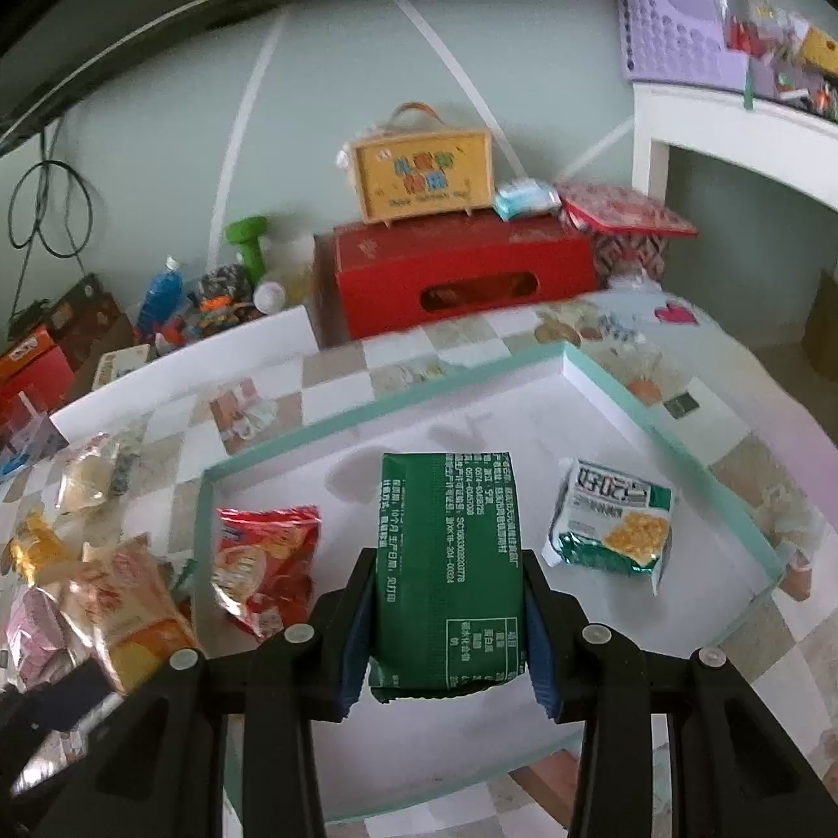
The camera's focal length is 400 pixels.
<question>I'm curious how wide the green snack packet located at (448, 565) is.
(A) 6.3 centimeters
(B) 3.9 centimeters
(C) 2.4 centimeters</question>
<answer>(B)</answer>
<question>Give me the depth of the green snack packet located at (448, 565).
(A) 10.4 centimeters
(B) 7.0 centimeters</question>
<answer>(A)</answer>
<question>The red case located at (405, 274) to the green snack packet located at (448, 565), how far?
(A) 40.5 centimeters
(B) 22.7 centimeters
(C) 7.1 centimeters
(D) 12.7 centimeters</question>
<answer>(A)</answer>
